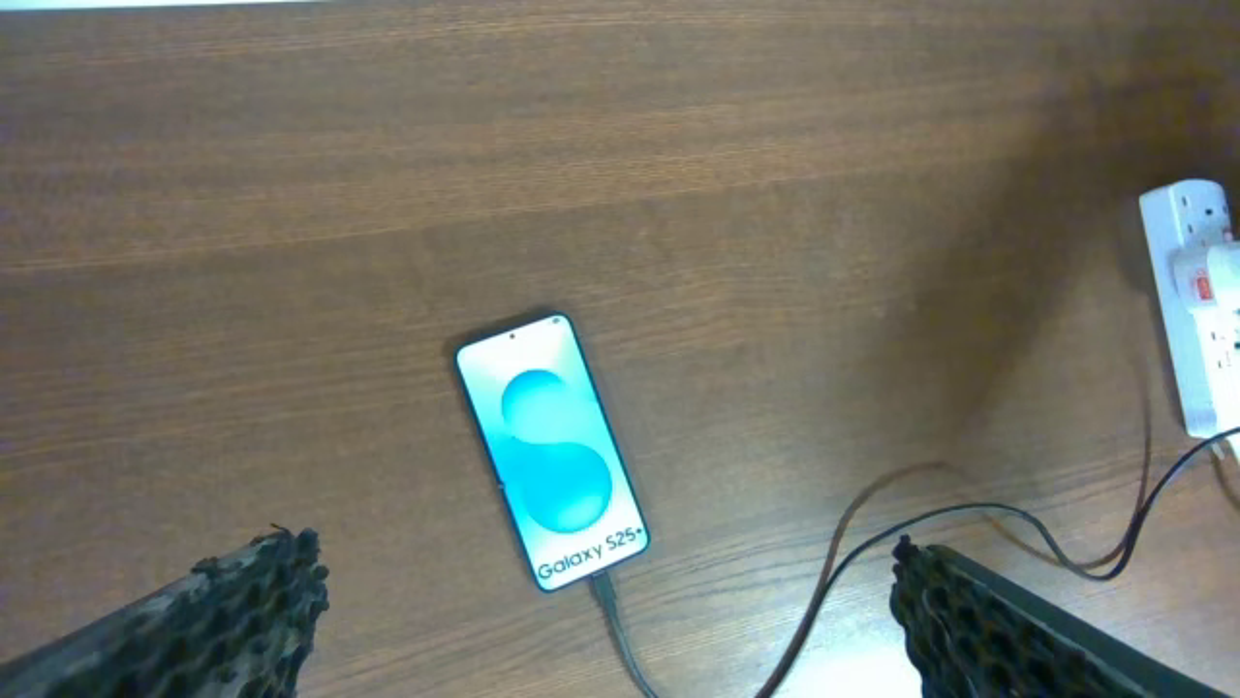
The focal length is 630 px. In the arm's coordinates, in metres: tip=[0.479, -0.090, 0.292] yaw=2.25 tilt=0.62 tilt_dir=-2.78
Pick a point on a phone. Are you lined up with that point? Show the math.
Phone: pixel (531, 394)
Spot straight below the gripper: (511, 466)
Offset right in the picture ≈ 0.011 m
Offset up in the picture ≈ 0.042 m
Picture right, in the arm's axes = (cos(yaw), sin(yaw)) = (cos(2.25), sin(2.25)) = (-0.628, 0.778)
Picture up, in the arm's axes = (-sin(yaw), cos(yaw)) = (-0.778, -0.628)
Move = offset right × picture right + offset up × picture up = 0.011 × (-0.628, 0.778) + 0.042 × (-0.778, -0.628) = (-0.040, -0.018) m
Target = tip + move = (0.479, -0.090) + (-0.040, -0.018) = (0.439, -0.108) m
Distance to move = √((-0.040)² + (-0.018)²) = 0.044 m
Lined up (within 0.02 m)? 0.044 ≥ 0.02, so no
